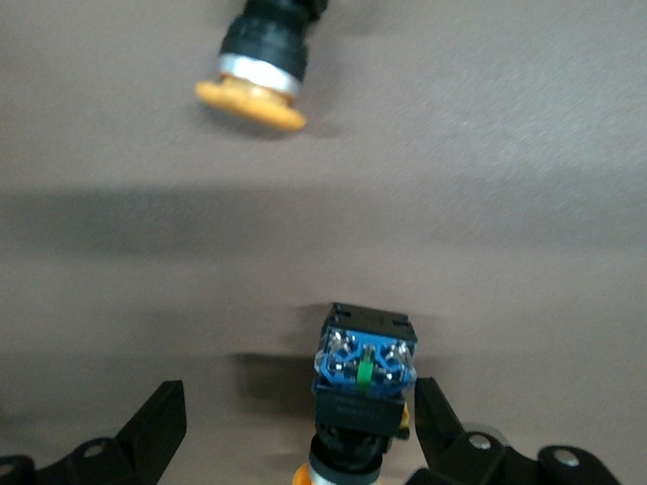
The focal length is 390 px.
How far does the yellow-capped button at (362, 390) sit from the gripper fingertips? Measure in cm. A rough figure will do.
That's about 3 cm.
